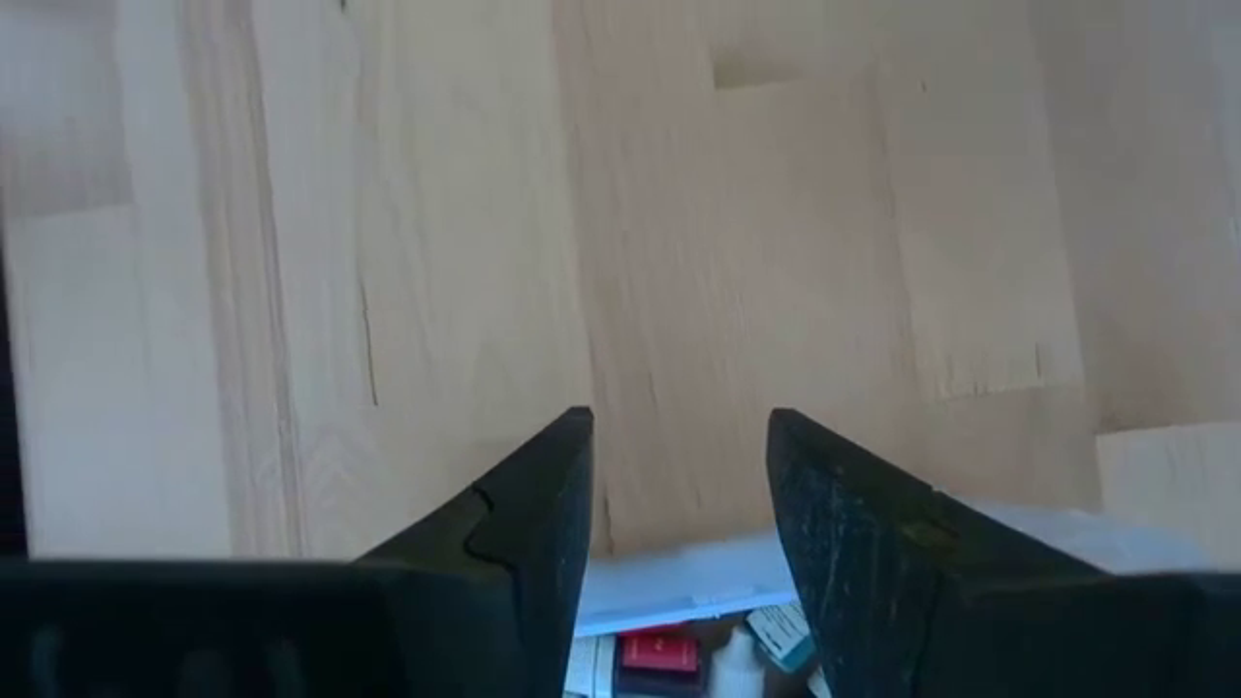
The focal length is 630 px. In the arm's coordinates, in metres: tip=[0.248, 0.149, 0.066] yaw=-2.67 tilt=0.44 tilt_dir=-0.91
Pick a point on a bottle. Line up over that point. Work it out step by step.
Bottle: at (733, 667)
Going straight down, the gripper lands at: (679, 431)
Error right in the picture: about 0.015 m
Error up in the picture: about -0.063 m
Picture right, in the arm's axes = (cos(yaw), sin(yaw)) = (cos(-2.67), sin(-2.67)) = (-0.891, -0.454)
Picture up, in the arm's axes = (-sin(yaw), cos(yaw)) = (0.454, -0.891)
Move = error right * picture right + error up * picture up = 0.015 * (-0.891, -0.454) + (-0.063) * (0.454, -0.891) = (-0.042, 0.049) m
New position = tip + move = (0.248, 0.149) + (-0.042, 0.049) = (0.206, 0.198) m
Distance to move = sqrt((-0.042)^2 + 0.049^2) = 0.065 m
Already lined up (within 0.02 m)? 0.065 >= 0.02, so no
